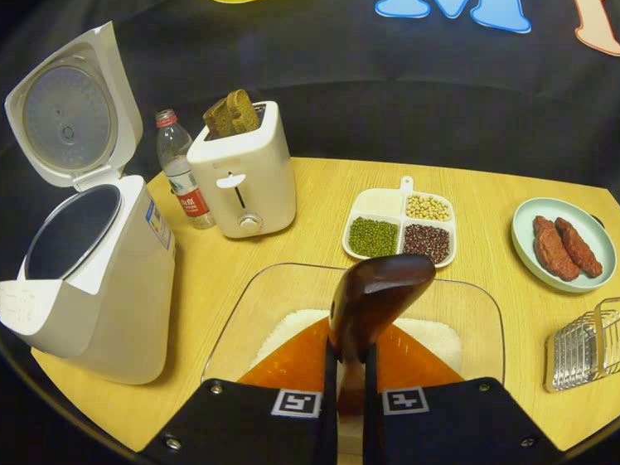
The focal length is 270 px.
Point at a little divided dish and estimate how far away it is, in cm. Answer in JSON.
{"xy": [381, 204], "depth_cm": 40.8}
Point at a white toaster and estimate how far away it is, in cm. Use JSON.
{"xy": [241, 162], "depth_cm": 28.6}
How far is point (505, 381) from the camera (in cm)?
18.1
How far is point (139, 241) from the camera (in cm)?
21.5
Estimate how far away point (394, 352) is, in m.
0.098
